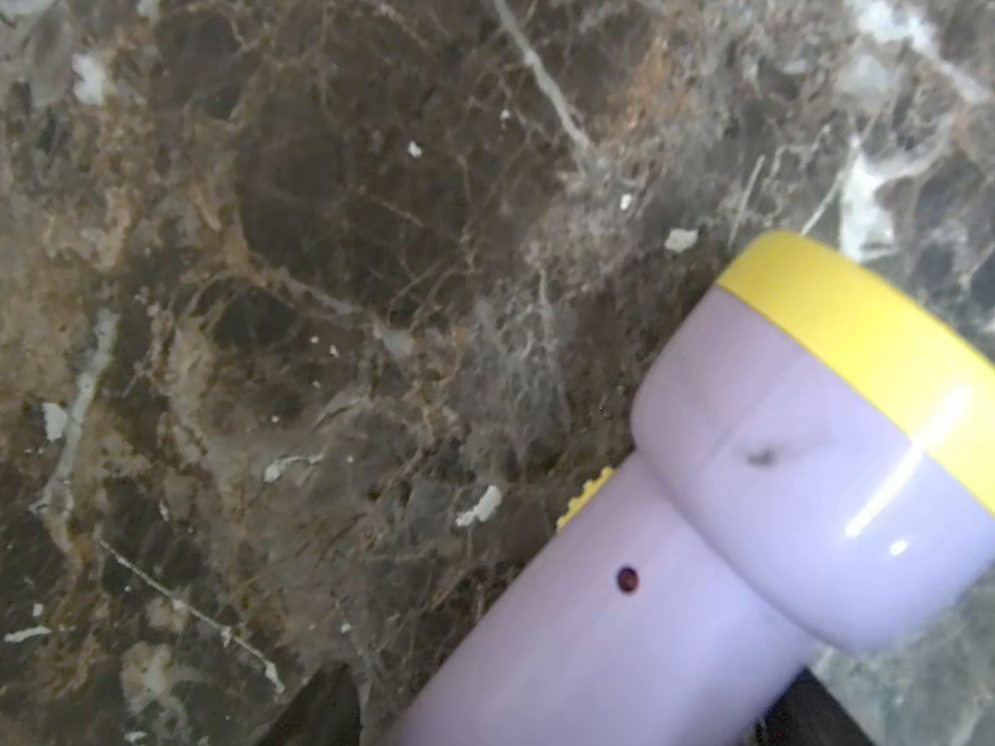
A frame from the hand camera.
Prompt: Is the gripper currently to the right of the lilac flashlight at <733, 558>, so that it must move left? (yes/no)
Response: No.

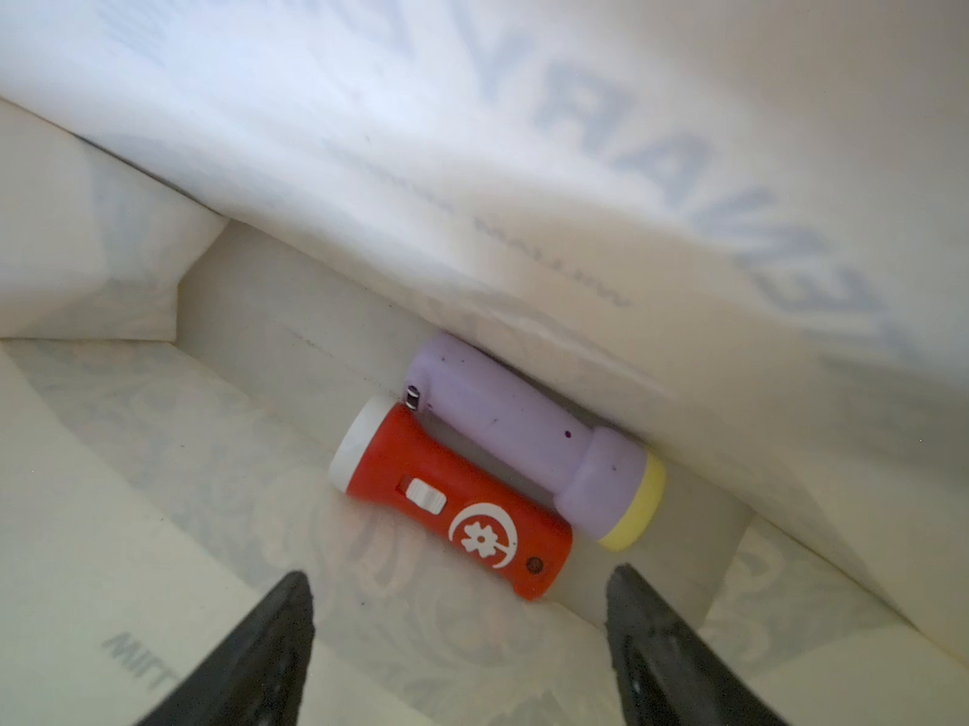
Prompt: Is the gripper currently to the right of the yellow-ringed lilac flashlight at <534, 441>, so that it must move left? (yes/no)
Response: No.

